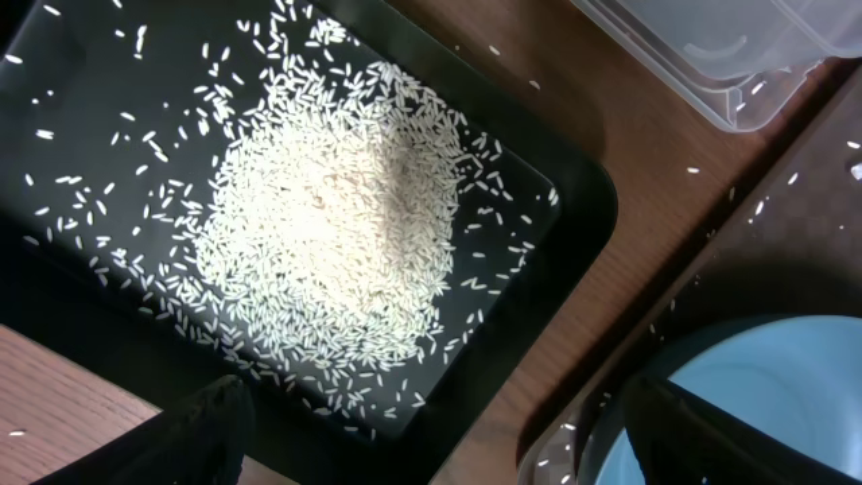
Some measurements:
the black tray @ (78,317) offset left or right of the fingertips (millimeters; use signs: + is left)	159
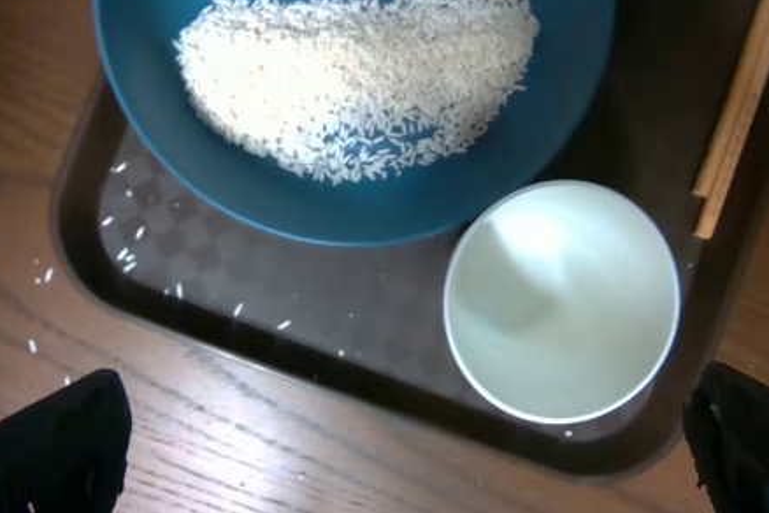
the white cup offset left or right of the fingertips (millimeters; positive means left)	-74
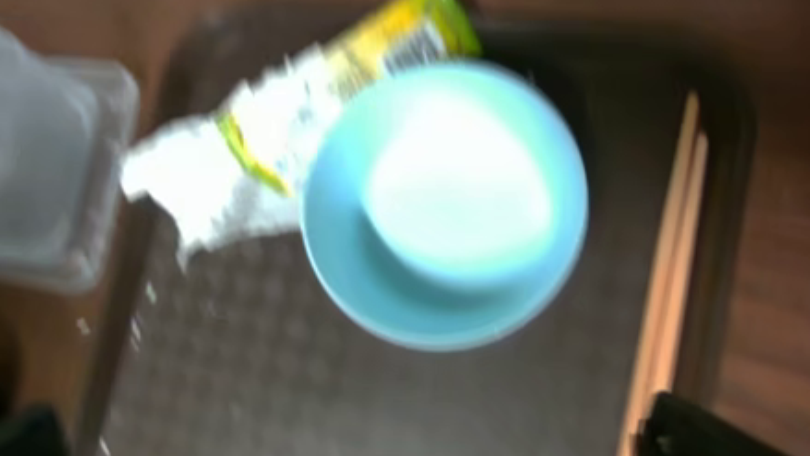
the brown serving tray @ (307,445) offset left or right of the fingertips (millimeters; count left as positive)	18
